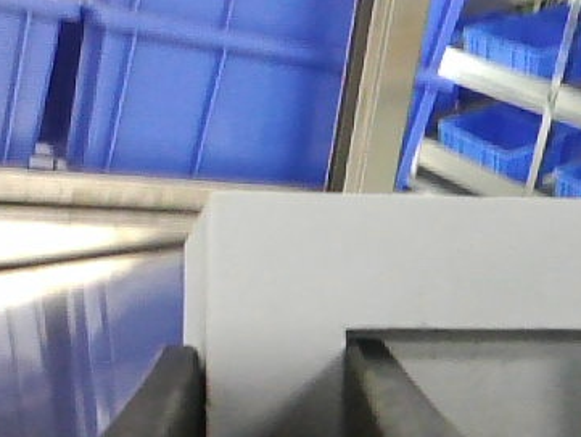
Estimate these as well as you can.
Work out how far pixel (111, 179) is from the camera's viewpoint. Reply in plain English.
Pixel (111, 179) lies at roughly 0.751 metres from the camera.
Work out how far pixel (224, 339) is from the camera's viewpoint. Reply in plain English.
Pixel (224, 339) lies at roughly 0.112 metres from the camera.
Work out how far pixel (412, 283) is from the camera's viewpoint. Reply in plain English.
Pixel (412, 283) lies at roughly 0.117 metres from the camera.
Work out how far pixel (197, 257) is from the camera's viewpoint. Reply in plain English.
Pixel (197, 257) lies at roughly 0.123 metres from the camera.
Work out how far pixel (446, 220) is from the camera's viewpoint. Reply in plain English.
Pixel (446, 220) lies at roughly 0.118 metres from the camera.
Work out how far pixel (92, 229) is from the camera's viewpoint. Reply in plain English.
Pixel (92, 229) lies at roughly 0.724 metres from the camera.
